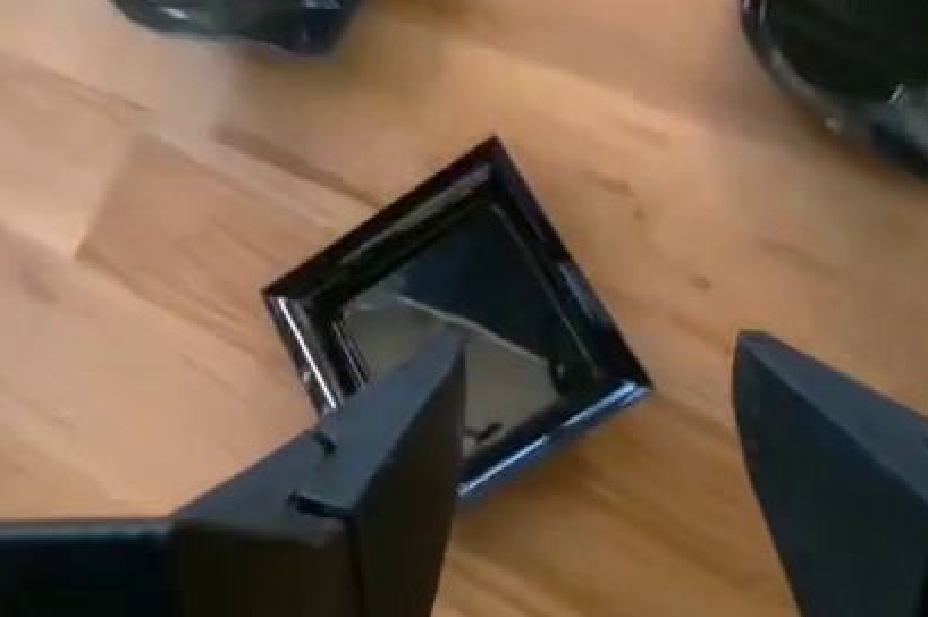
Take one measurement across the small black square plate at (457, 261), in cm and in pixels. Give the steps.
True size ≈ 6.2 cm
Edge pixels: (372, 218), (527, 463)
Apparent size = sqrt((527 - 372)^2 + (463 - 218)^2) = 290 px
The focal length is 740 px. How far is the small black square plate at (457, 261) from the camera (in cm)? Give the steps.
Distance from the camera = focal length * true size / apparent size = 740 * 6.2 / 290 = 15.8 cm
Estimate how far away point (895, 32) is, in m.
0.146
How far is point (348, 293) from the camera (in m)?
0.167
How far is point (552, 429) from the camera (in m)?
0.147
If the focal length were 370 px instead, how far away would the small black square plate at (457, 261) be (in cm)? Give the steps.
Distance from the camera = focal length * true size / apparent size = 370 * 6.2 / 290 = 7.9 cm
